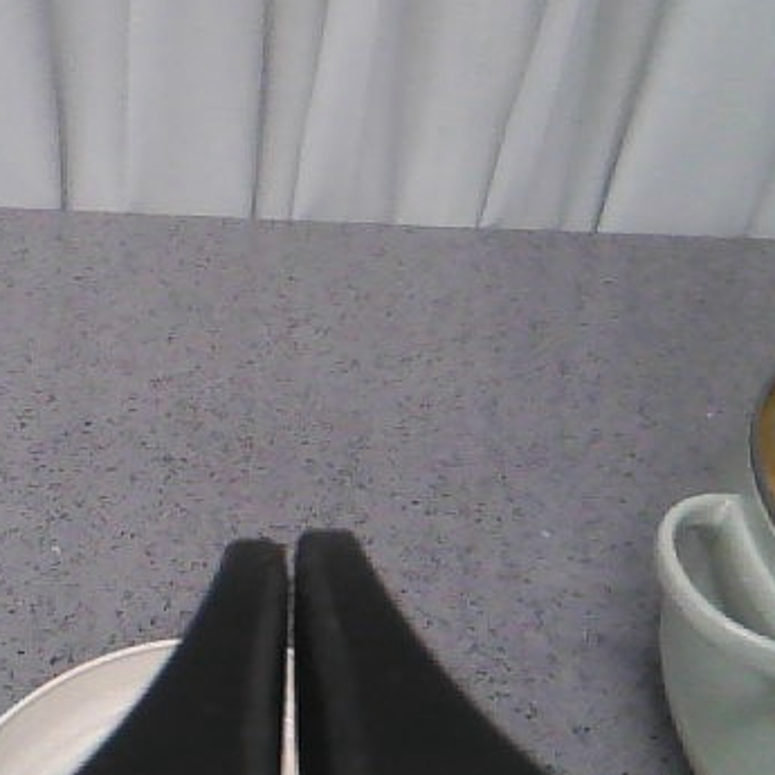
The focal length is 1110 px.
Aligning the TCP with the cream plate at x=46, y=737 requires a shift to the left.
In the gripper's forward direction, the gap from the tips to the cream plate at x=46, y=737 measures 223 millimeters.
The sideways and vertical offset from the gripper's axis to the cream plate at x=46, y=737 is 84 millimeters left and 214 millimeters down.
